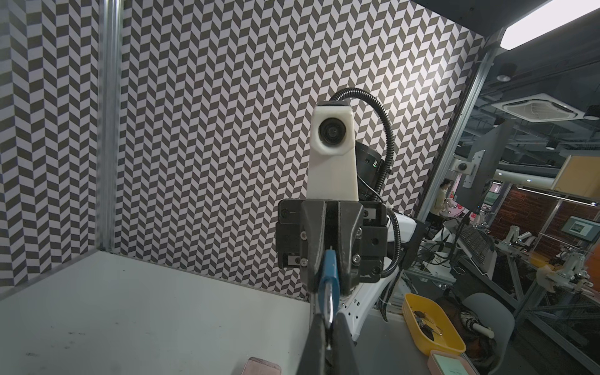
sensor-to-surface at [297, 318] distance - 66 cm.
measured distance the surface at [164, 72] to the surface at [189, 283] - 58 cm.
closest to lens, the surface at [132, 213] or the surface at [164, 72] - The surface at [164, 72].
